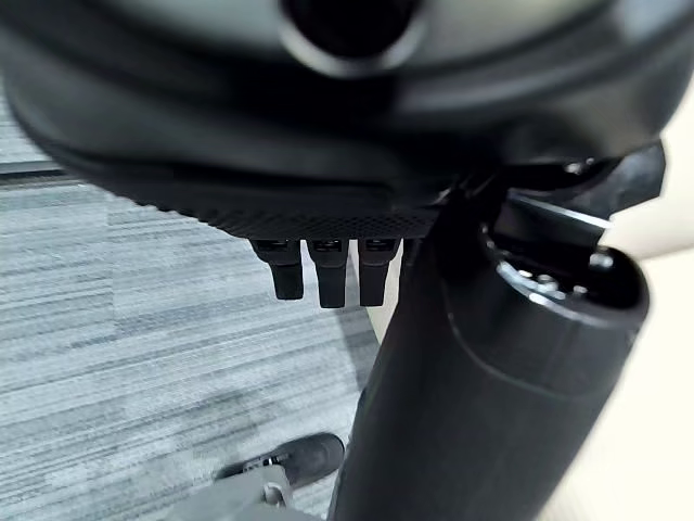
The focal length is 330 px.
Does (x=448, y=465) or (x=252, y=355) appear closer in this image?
(x=448, y=465)

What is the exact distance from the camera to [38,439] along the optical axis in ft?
1.62

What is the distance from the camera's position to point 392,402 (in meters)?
0.08

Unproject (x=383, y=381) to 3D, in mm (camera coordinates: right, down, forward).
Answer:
(5, 28, 85)

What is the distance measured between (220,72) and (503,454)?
0.275 feet

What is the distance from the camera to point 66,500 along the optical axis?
47.9 centimetres

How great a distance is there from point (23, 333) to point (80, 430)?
18.6 cm

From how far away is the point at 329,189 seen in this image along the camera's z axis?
6.2 centimetres

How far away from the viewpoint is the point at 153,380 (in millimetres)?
549

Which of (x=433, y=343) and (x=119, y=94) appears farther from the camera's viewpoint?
(x=433, y=343)

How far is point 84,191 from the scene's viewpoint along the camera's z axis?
0.62 meters

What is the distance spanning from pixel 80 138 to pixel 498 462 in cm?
9.7

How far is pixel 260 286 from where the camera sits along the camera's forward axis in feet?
2.08

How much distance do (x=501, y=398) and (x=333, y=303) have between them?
13.1 centimetres

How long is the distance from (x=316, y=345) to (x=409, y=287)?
57.1 centimetres

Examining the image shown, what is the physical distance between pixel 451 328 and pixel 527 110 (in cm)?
3.9

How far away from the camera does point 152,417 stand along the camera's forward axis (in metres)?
0.53

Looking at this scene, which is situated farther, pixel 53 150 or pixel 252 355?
pixel 252 355

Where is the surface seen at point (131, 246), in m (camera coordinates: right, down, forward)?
(-0.424, -0.048, 0.606)

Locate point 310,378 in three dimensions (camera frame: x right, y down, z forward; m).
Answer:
(-0.095, 0.194, 0.605)

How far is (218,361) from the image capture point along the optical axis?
1.900 feet

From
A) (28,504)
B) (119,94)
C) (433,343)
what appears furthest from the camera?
(28,504)

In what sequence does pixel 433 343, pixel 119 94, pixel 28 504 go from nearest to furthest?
pixel 119 94 → pixel 433 343 → pixel 28 504
